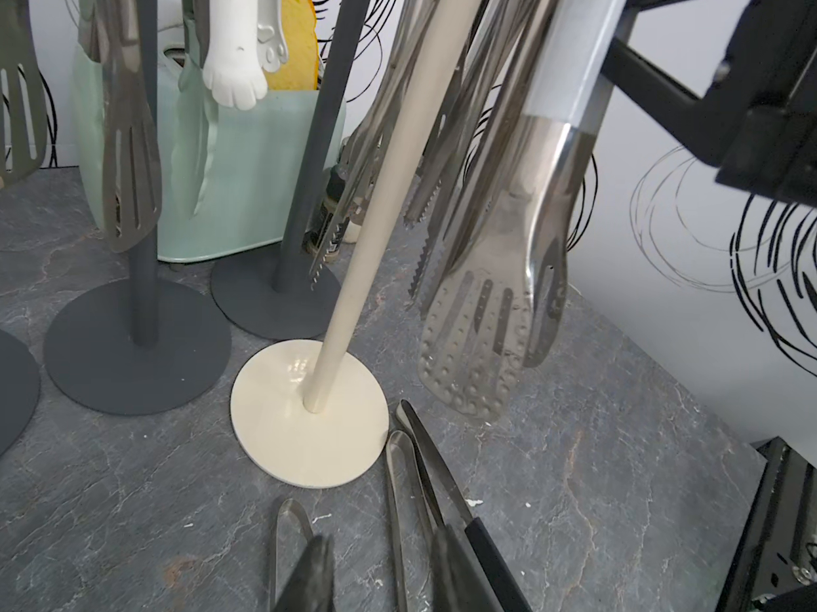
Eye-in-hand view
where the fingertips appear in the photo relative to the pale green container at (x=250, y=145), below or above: below
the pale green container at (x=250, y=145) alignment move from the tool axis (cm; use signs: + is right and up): -12, 2
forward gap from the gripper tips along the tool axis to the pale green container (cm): 36
